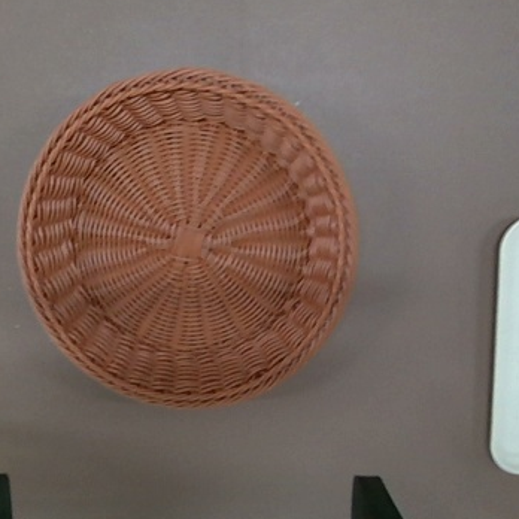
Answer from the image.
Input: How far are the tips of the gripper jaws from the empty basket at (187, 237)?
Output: 392 millimeters
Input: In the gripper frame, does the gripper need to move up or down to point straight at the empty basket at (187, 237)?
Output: up
